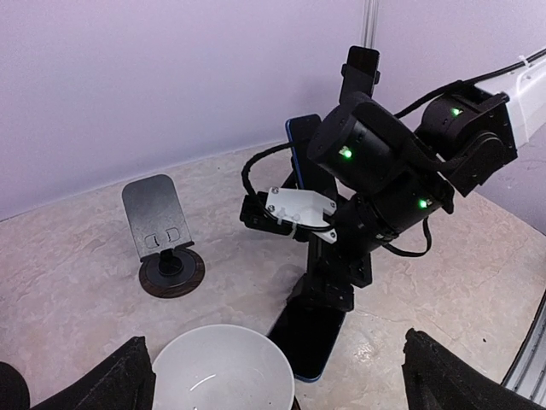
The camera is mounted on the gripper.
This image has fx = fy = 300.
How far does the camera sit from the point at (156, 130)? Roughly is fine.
~619 mm
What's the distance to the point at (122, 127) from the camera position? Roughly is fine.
~571 mm
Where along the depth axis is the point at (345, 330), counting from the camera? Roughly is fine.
~326 mm
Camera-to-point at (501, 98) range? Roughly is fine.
~171 mm
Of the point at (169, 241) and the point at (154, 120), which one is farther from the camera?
The point at (154, 120)
